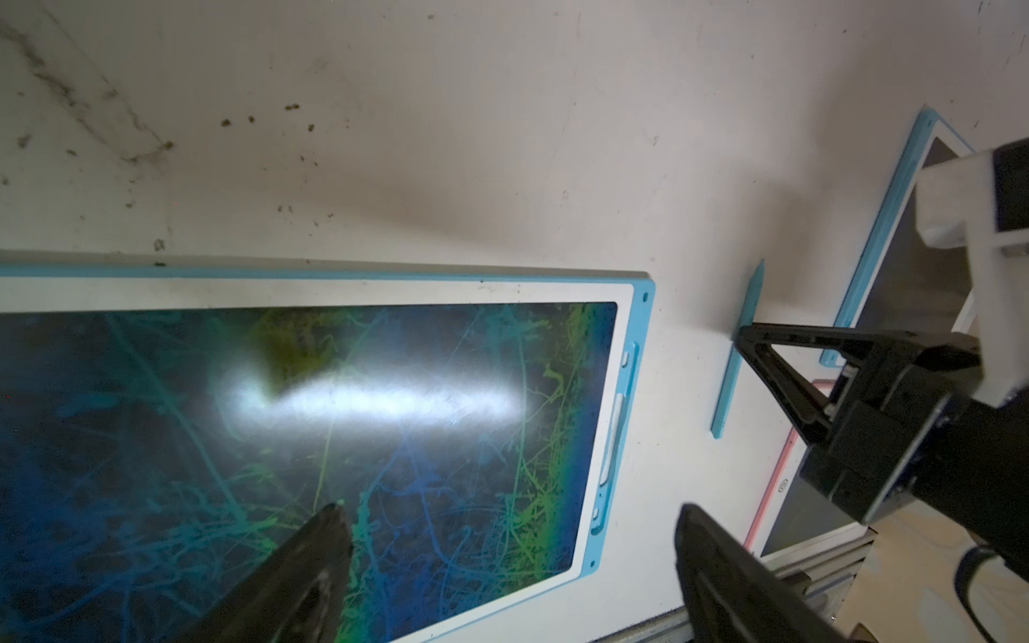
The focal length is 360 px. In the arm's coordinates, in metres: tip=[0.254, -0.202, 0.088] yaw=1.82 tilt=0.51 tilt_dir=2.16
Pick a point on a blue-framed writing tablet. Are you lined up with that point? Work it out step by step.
Blue-framed writing tablet: at (389, 390)
Spot straight below the gripper: (434, 397)
Offset right in the image ≈ -0.018 m
Offset up in the image ≈ 0.008 m
Image right, in the arm's axes = (cos(yaw), sin(yaw)) = (cos(1.82), sin(1.82)) = (-0.247, 0.969)
Image up, in the arm's axes = (-sin(yaw), cos(yaw)) = (-0.969, -0.247)
Move = offset right × image right + offset up × image up = -0.018 × (-0.247, 0.969) + 0.008 × (-0.969, -0.247) = (-0.003, -0.019) m
Target = tip + move = (0.254, -0.202) + (-0.003, -0.019) = (0.251, -0.221) m
Length of the move = √((-0.003)² + (-0.019)²) = 0.019 m
Lined up (within 0.02 m)? 0.019 < 0.02, so yes
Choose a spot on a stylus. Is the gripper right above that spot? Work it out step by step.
Stylus: at (737, 357)
Spot straight below the gripper: (434, 397)
Offset right in the image ≈ 0.205 m
Offset up in the image ≈ -0.020 m, ignoring height (the point only appears above the landing spot because of the viewpoint)
Image right, in the arm's axes = (cos(yaw), sin(yaw)) = (cos(1.82), sin(1.82)) = (-0.247, 0.969)
Image up, in the arm's axes = (-sin(yaw), cos(yaw)) = (-0.969, -0.247)
Move = offset right × image right + offset up × image up = 0.205 × (-0.247, 0.969) + (-0.020) × (-0.969, -0.247) = (-0.031, 0.204) m
Target = tip + move = (0.254, -0.202) + (-0.031, 0.204) = (0.223, 0.002) m
Length of the move = √((-0.031)² + 0.204²) = 0.206 m
Lined up (within 0.02 m)? 0.206 ≥ 0.02, so no
